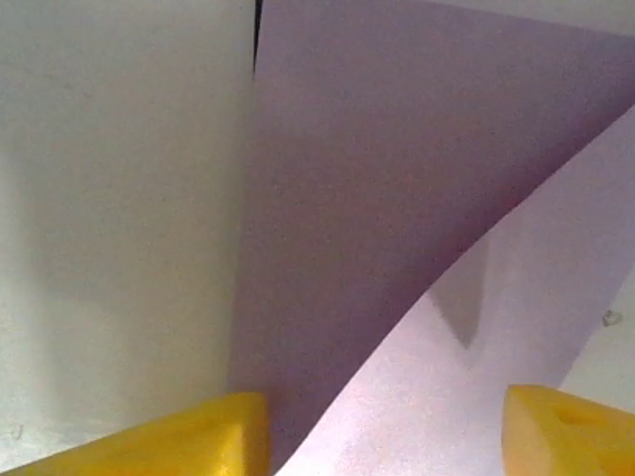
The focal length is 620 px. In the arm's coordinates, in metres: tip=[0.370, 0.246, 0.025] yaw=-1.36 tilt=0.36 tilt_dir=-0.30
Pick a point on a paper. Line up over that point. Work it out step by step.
Paper: at (413, 120)
Going straight down, the gripper lands at: (371, 391)
Gap right in the picture ≈ 0.008 m
Gap up in the picture ≈ 0.045 m
Picture right, in the arm's axes = (cos(yaw), sin(yaw)) = (cos(-1.36), sin(-1.36)) = (0.209, -0.978)
Picture up, in the arm's axes = (-sin(yaw), cos(yaw)) = (0.978, 0.209)
Move = gap right * picture right + gap up * picture up = 0.008 * (0.209, -0.978) + 0.045 * (0.978, 0.209) = (0.046, 0.002) m
Goal = tip + move = (0.370, 0.246) + (0.046, 0.002) = (0.416, 0.248) m
Distance to move = sqrt(0.046^2 + 0.002^2) = 0.046 m
Lined up already (within 0.02 m)? 0.046 >= 0.02, so no
